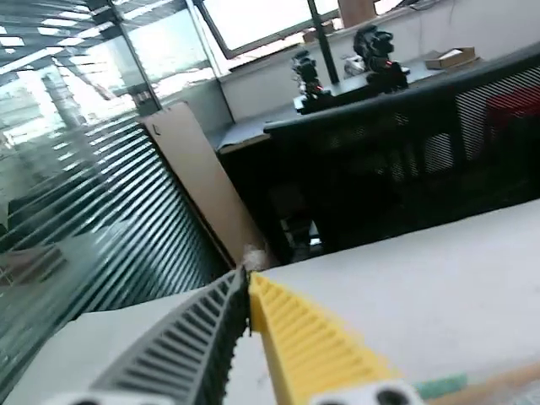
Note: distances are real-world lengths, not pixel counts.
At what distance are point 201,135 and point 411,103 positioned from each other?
0.922m

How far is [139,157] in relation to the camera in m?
0.998

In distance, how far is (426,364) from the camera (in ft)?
1.109

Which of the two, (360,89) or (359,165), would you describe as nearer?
(359,165)

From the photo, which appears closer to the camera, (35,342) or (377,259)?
(377,259)

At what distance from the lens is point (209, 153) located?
1346 millimetres

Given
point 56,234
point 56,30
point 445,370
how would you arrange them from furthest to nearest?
point 56,30 → point 56,234 → point 445,370

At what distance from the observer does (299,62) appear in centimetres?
112.4

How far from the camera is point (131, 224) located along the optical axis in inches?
35.73

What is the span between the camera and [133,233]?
2.993 ft

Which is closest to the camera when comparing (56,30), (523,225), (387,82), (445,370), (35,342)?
(445,370)

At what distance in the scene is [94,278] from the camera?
756mm

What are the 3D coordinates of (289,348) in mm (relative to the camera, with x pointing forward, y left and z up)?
(93, -5, -35)

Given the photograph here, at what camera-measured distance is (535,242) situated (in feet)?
1.397

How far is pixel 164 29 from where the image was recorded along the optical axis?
1.356 meters

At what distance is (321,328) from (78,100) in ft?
2.973

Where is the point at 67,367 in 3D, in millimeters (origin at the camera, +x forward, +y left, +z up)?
(529, 279, -228)

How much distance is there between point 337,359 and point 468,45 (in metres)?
2.184

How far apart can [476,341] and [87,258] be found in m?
0.685

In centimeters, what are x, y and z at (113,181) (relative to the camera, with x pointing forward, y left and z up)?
(87.8, 35.8, 4.8)

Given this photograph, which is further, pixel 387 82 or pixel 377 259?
pixel 387 82

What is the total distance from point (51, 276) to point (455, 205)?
70.8 centimetres

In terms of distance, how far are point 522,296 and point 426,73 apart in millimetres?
1308
